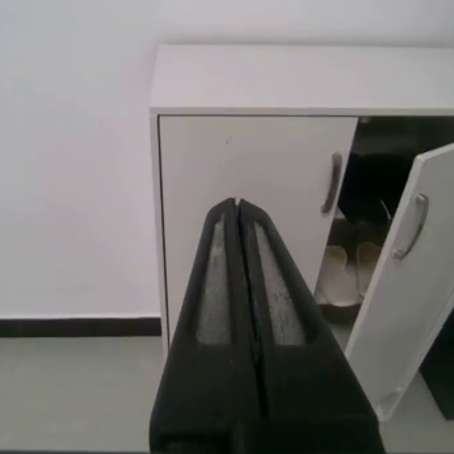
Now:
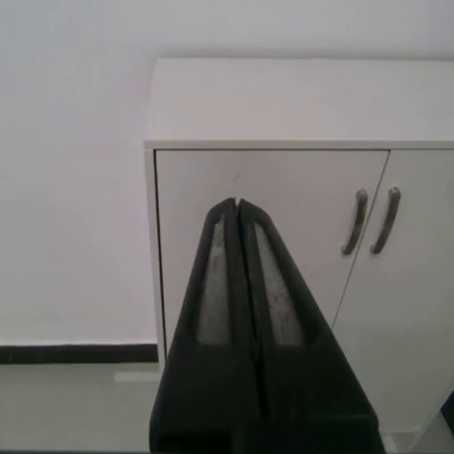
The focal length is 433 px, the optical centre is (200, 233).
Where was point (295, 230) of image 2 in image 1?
[281, 190]
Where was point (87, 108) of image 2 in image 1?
[97, 91]
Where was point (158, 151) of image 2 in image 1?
[161, 117]
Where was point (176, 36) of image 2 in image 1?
[177, 25]
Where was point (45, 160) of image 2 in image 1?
[58, 140]
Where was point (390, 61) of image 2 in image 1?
[368, 48]
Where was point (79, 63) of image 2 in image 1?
[90, 50]
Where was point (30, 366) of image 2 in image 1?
[41, 339]
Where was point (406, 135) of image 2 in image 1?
[372, 104]
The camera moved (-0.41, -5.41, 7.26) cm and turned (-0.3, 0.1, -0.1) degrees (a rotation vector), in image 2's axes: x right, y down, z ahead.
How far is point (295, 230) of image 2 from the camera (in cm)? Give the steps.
Match in image 1: (281, 190)
Lens distortion: small
With the camera's turn undone = (281, 190) rotated by (0.3, -0.1, 0.1) degrees = (280, 188)
Parallax in y = 188 - 230 = -42 px
Pixels from centre = 188 - 233 = -45 px
Depth = (focal length · move down - pixels from centre · move ahead) / parallax = (433 · (-5.41) - (-45) · 7.26) / (-42) = (-2342.53 - (-326.7)) / (-42) = -2015.83 / (-42) = 48.0 cm
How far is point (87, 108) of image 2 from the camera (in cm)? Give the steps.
Match in image 1: (97, 91)
Lens distortion: small
With the camera's turn undone = (97, 91) rotated by (0.3, -0.1, 0.1) degrees = (96, 88)
Parallax in y = 88 - 108 = -20 px
Pixels from centre = 88 - 233 = -145 px
Depth = (focal length · move down - pixels from centre · move ahead) / parallax = (433 · (-5.41) - (-145) · 7.26) / (-20) = (-2342.53 - (-1052.7)) / (-20) = -1289.83 / (-20) = 64.5 cm
